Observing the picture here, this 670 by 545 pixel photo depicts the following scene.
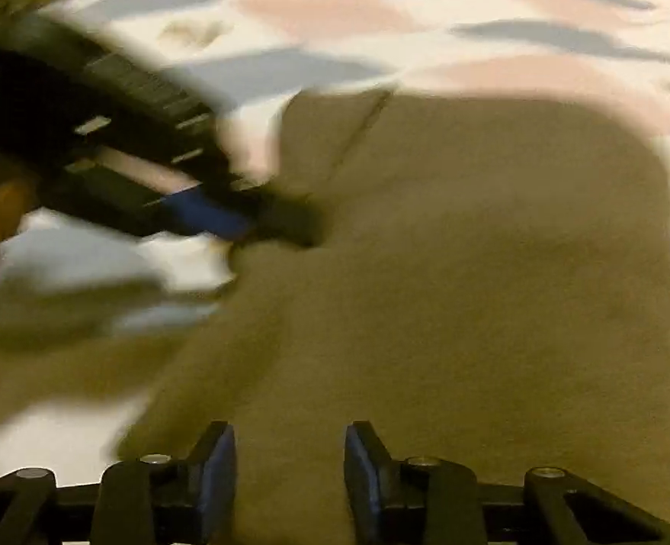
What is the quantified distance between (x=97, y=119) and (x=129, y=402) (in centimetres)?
11.0

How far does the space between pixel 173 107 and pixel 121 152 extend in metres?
0.03

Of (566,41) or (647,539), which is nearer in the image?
(647,539)

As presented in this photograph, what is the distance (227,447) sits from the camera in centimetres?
11.6

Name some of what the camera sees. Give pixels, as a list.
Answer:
- garment (477, 278)

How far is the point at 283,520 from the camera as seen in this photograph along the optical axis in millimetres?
139

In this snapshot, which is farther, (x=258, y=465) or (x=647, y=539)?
(x=258, y=465)

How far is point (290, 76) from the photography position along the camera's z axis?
456 millimetres

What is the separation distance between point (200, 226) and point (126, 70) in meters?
0.08

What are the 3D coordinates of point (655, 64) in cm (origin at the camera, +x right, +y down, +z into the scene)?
(29.1, -19.0, 43.2)

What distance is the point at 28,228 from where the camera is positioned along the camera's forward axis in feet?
1.09

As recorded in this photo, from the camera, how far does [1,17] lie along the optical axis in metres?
0.14

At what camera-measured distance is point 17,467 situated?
187 mm

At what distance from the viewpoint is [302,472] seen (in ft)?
0.49

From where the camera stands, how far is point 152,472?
0.295 ft

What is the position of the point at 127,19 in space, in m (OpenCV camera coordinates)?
(-0.232, -0.294, 0.577)

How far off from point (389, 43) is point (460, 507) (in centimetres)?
47.9

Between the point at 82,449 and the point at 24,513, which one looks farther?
the point at 82,449
